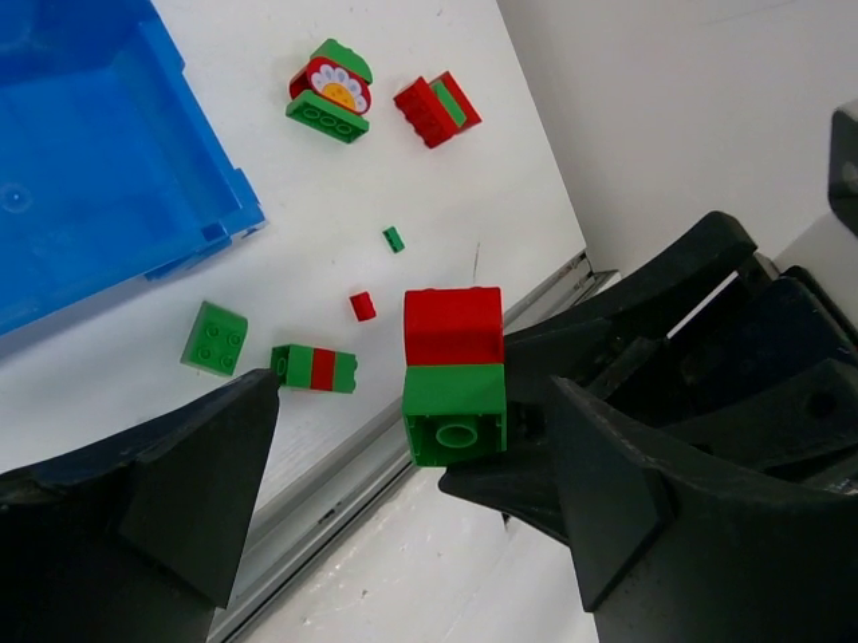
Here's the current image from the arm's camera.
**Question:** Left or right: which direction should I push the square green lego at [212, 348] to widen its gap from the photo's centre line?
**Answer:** left

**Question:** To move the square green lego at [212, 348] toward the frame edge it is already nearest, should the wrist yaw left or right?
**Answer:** right

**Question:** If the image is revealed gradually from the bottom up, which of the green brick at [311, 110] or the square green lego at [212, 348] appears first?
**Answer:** the square green lego

